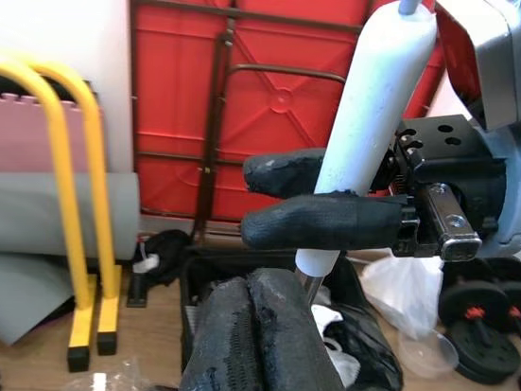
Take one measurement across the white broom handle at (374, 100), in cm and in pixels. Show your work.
True span ≈ 2.2 cm
Opposite edges: (344, 90), (403, 110)
Apparent span = √((403 - 344)² + (110 - 90)²) = 62 px
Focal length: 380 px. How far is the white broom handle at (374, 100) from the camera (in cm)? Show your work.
Distance from the camera = focal length × true span / apparent span = 380 × 2.2 / 62 = 13.5 cm
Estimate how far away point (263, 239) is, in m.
0.158
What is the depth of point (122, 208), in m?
1.000
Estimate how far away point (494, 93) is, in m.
0.128
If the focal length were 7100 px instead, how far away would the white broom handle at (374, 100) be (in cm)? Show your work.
Distance from the camera = focal length × true span / apparent span = 7100 × 2.2 / 62 = 251.9 cm
